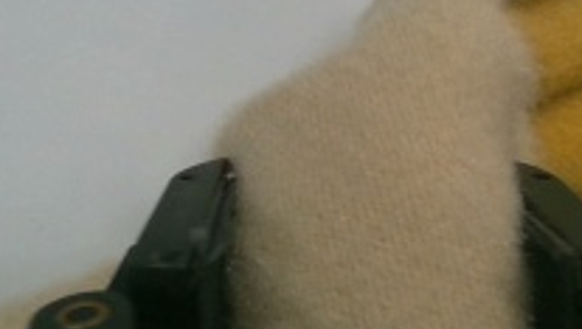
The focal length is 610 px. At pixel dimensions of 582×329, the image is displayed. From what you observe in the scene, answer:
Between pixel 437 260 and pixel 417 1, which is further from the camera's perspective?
pixel 417 1

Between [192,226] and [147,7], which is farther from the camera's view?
[147,7]

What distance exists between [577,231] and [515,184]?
14 millimetres

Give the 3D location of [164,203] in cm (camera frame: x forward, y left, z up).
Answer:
(8.6, 1.8, -0.6)

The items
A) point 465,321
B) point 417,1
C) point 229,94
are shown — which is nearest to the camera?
point 465,321

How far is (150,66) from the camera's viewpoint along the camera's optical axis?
0.135 meters

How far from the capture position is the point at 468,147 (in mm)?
86

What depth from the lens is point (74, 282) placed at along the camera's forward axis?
4.47 inches

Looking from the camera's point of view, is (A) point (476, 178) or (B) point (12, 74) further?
(B) point (12, 74)

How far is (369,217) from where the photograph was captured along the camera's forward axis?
82 mm

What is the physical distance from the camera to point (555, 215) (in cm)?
8.0

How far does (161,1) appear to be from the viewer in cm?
14.3

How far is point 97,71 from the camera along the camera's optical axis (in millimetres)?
135

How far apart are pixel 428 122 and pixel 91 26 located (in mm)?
88

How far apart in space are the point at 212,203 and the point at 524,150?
0.050m

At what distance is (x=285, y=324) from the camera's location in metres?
0.081

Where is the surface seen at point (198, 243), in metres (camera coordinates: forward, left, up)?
(0.075, 0.011, -0.010)

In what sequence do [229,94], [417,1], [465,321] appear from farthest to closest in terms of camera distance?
1. [229,94]
2. [417,1]
3. [465,321]

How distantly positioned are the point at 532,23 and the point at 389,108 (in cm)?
3.8

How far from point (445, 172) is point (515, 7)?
0.156ft

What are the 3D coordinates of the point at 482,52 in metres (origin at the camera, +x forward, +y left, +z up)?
(0.094, -0.029, 0.017)

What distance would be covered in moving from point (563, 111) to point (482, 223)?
0.036 m

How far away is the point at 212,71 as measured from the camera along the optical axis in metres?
0.134
